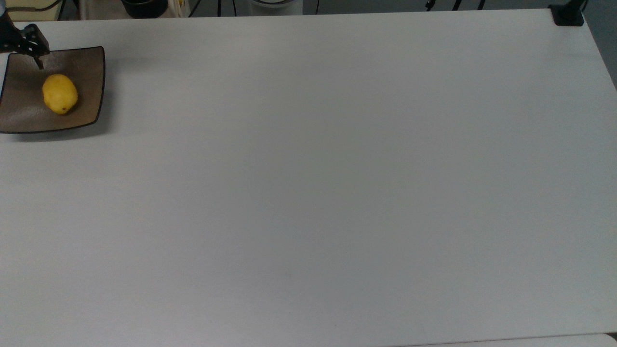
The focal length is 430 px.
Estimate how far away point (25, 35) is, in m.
0.80
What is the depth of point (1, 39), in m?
0.76
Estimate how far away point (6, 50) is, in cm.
81.0
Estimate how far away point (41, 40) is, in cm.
81.8
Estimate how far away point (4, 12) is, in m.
0.74
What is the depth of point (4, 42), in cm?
78.8
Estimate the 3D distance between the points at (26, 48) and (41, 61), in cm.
4.6
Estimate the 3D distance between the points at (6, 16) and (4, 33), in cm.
2.9
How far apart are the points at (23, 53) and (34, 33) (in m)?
0.05
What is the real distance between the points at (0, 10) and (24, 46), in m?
0.11
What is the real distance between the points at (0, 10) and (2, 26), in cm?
3.3
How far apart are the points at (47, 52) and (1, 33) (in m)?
0.10
